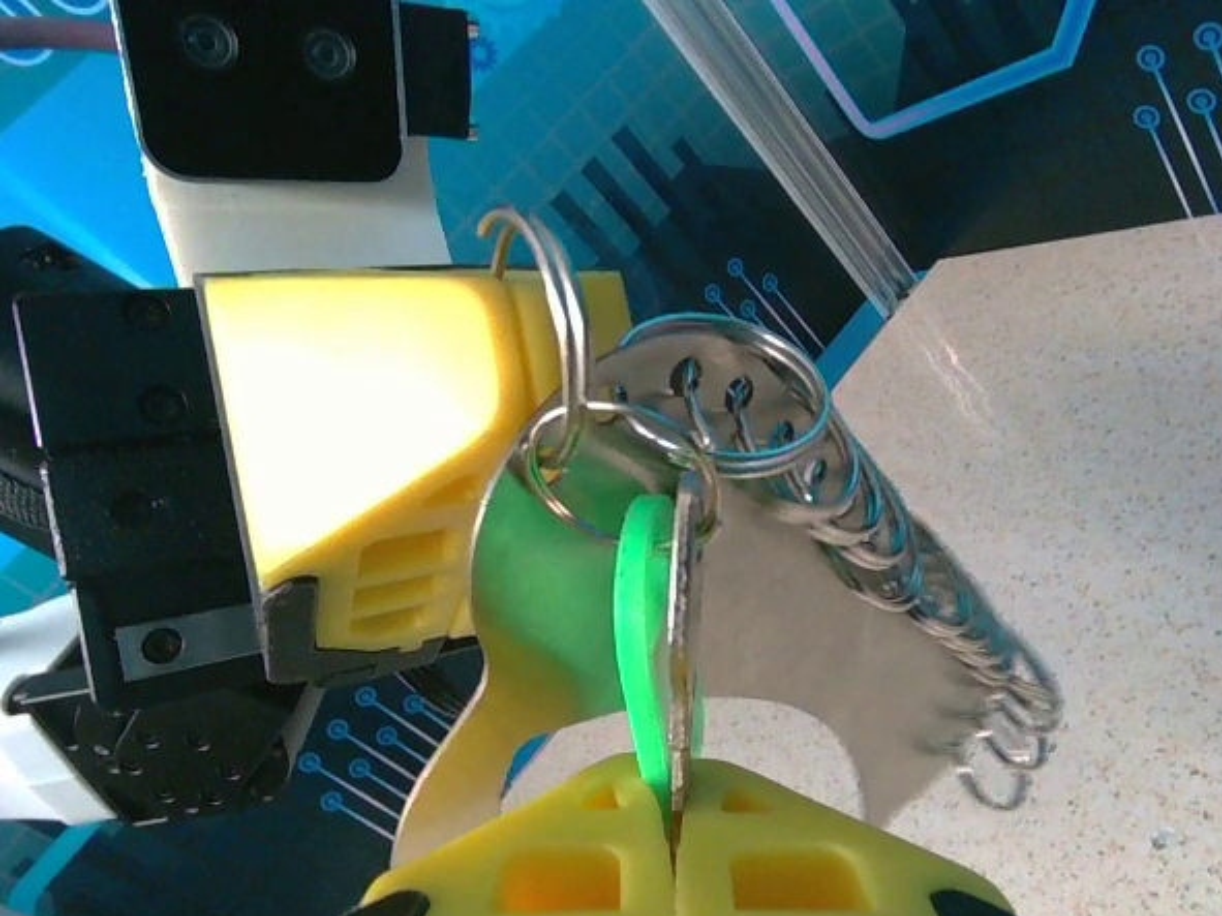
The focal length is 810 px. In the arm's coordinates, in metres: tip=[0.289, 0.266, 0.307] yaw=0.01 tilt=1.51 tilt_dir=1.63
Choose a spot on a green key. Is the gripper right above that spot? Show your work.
Green key: at (652, 619)
Where the gripper would land: below the image
Error right in the image ≈ 0.017 m
Error up in the image ≈ -0.002 m
Image right, in the arm's axes = (cos(yaw), sin(yaw)) = (cos(0.01), sin(0.01)) = (1.000, 0.010)
Image up, in the arm's axes = (-sin(yaw), cos(yaw)) = (-0.010, 1.000)
Move = error right × image right + error up × image up = 0.017 × (1.000, 0.010) + (-0.002) × (-0.010, 1.000) = (0.017, -0.002) m
New position = tip + move = (0.289, 0.266) + (0.017, -0.002) = (0.306, 0.264) m
Length of the move = √(0.017² + (-0.002)²) = 0.017 m
Lined up (within 0.02 m)? 0.017 < 0.02, so yes
